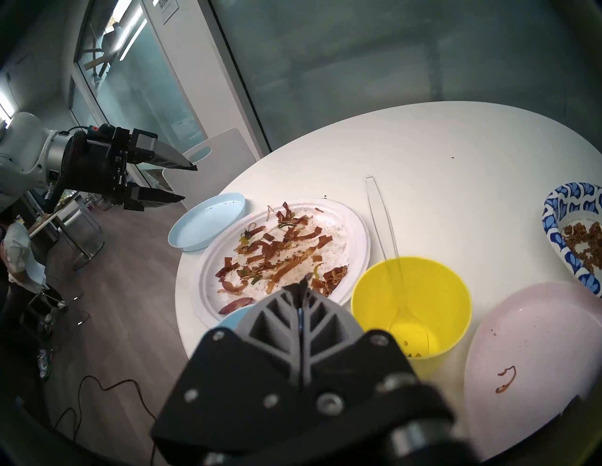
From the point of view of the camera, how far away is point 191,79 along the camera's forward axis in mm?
1242

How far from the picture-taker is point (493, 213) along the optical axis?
0.27 metres

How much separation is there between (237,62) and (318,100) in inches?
19.28

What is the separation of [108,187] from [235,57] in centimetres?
112.7

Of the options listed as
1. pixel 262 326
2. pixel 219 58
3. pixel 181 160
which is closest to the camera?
pixel 262 326

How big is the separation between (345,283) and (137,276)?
2246 millimetres

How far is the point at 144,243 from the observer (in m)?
2.35

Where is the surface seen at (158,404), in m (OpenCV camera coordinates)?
(-0.689, 0.875, 0.938)

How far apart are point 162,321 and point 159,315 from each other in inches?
2.89

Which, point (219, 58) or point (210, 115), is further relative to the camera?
point (210, 115)

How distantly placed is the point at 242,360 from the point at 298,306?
0.141ft

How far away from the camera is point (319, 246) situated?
325 millimetres

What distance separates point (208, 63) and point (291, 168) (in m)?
0.97

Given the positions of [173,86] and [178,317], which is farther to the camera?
[173,86]

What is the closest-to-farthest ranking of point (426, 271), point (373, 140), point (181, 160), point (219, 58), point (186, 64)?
point (426, 271) → point (181, 160) → point (373, 140) → point (219, 58) → point (186, 64)

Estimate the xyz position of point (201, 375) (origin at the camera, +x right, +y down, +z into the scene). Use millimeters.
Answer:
(-27, 42, 59)

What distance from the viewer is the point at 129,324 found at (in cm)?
145.0

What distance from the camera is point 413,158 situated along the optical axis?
1.424ft

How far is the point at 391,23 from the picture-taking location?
0.65m

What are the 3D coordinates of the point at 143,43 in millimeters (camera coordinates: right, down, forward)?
(-1170, -1394, 1386)

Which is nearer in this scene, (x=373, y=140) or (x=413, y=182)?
(x=413, y=182)

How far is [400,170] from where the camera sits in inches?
16.36

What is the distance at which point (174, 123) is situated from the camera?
74.31 inches
